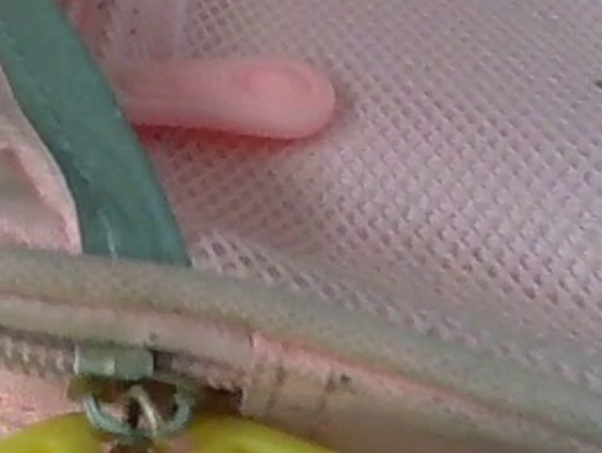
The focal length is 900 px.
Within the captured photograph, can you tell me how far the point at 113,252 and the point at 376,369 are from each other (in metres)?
0.026

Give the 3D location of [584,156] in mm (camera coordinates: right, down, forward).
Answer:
(35, -9, 122)

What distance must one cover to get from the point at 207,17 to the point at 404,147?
0.035m

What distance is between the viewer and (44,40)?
0.329 feet

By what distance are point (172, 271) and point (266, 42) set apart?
0.181 feet

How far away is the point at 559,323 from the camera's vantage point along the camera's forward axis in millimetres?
110

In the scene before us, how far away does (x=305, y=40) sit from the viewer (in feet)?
0.423

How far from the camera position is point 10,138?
0.094m

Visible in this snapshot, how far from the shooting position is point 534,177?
11.9 cm

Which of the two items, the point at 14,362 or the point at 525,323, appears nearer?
the point at 14,362

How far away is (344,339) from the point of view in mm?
85

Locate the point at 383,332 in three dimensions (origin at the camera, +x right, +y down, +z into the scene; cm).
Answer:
(0.7, 1.0, 8.6)

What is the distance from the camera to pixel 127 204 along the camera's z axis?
8.7 centimetres

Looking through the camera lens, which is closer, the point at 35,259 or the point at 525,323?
the point at 35,259

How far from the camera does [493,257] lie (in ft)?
0.371

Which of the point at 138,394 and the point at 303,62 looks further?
the point at 303,62

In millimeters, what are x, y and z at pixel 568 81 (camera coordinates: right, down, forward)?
(36, -20, 129)

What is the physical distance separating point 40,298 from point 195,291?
0.014 meters

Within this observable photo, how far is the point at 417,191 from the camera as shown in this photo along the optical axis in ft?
0.384
